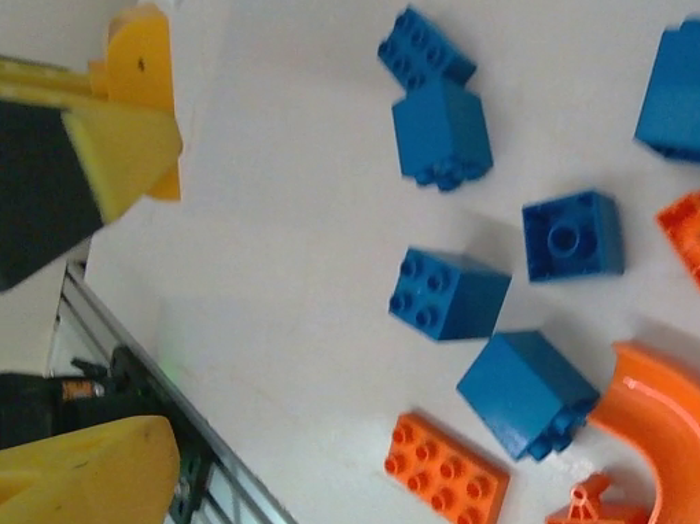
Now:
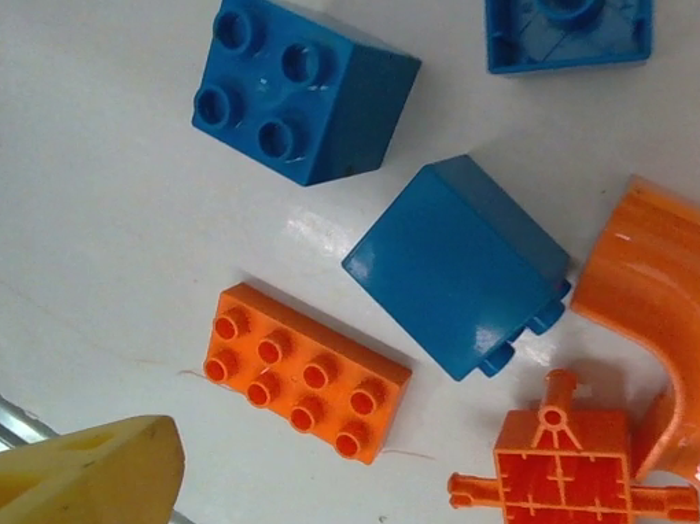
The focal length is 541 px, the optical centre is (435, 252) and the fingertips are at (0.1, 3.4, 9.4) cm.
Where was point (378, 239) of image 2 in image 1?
[474, 374]
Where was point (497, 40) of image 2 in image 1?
[533, 267]
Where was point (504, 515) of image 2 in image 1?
out of view
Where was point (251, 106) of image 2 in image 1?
[414, 302]
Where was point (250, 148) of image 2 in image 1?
[412, 322]
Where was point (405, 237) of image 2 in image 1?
[486, 371]
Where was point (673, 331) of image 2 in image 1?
[655, 440]
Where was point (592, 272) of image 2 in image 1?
[605, 400]
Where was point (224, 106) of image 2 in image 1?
[402, 302]
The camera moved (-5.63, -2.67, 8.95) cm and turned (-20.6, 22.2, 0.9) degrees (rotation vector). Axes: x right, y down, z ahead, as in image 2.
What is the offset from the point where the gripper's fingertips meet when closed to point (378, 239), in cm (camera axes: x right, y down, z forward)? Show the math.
In image 1: (474, 374)
Lens distortion: small
Without the rotation = (474, 374) rotated by (20.6, -22.2, -0.9) degrees = (258, 177)
Disparity in x = 258 - 378 = -120 px
Pixels from centre = 258 - 435 = -177 px
Depth = (focal length · move right - pixels from centre · move ahead) / disparity = (541 · (-5.63) - (-177) · 8.95) / (-120) = (-3045.83 - (-1584.15)) / (-120) = -1461.68 / (-120) = 12.2 cm
Right of the camera = (x - centre x) · depth / focal length = (378 - 435) · 12.2 / 541 = -1.3 cm
Down from the camera = (y - centre y) · depth / focal length = (239 - 252) · 12.2 / 541 = -0.3 cm
From the fingertips = (right, down, depth) - fingertips = (-1.3, -0.3, 12.2) - (0.1, 3.4, 9.4) = (-1.4, -3.7, 2.8) cm
Would closing now pinch that exact spot? no
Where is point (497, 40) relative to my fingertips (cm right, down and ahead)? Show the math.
In image 1: (533, 267)
Lens distortion: small
Without the rotation = (533, 267) rotated by (20.6, -22.2, -0.9) degrees = (316, 63)
Disparity in x = 316 - 497 = -181 px
Pixels from centre = 316 - 435 = -119 px
Depth = (focal length · move right - pixels from centre · move ahead) / disparity = (541 · (-5.63) - (-119) · 8.95) / (-181) = (-3045.83 - (-1065.05)) / (-181) = -1980.78 / (-181) = 10.9 cm
Right of the camera = (x - centre x) · depth / focal length = (497 - 435) · 10.9 / 541 = 1.2 cm
Down from the camera = (y - centre y) · depth / focal length = (40 - 252) · 10.9 / 541 = -4.3 cm
From the fingertips = (right, down, depth) - fingertips = (1.2, -4.3, 10.9) - (0.1, 3.4, 9.4) = (1.1, -7.7, 1.5) cm
Would closing now pinch that exact spot? no
